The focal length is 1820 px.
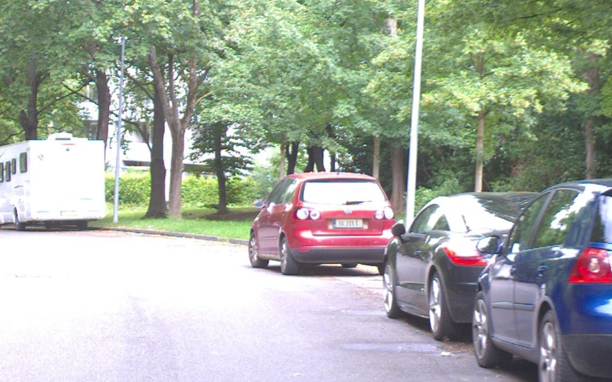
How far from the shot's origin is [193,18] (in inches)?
2070

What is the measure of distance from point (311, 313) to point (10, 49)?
3528cm

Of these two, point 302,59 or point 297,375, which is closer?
point 297,375

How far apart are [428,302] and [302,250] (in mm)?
9503

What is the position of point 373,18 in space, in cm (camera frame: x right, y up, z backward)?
(144, 368, -3901)

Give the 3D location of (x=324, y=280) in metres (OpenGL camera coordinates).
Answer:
(0.27, -1.29, -26.36)

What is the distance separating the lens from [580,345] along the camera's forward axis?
1130 centimetres

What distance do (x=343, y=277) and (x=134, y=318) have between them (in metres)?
7.80

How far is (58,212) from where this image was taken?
55.2 meters

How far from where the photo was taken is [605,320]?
11087mm

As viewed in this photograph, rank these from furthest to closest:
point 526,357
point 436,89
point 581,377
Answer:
1. point 436,89
2. point 526,357
3. point 581,377

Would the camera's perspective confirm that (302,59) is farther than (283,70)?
No

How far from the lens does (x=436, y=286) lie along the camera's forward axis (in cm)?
1735

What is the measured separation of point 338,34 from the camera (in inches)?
1514

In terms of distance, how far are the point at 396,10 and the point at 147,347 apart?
23.5 m

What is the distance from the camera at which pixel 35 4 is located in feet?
187

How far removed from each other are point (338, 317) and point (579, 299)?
26.9 feet

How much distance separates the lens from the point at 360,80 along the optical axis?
38491 mm

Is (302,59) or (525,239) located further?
(302,59)

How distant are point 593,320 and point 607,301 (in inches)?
5.8

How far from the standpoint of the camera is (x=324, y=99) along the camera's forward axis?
40.9m

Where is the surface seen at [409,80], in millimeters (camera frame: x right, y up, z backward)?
(1873, 1997, -32932)

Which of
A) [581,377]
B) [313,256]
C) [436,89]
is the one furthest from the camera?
[436,89]
